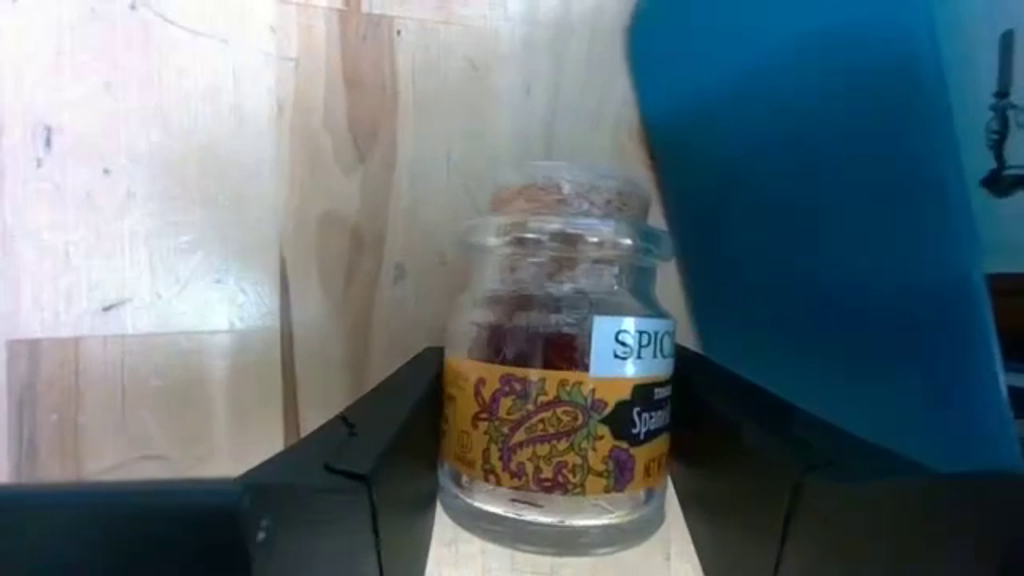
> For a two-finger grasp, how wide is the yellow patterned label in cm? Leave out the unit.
1.8
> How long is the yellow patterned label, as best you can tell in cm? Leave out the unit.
3.6
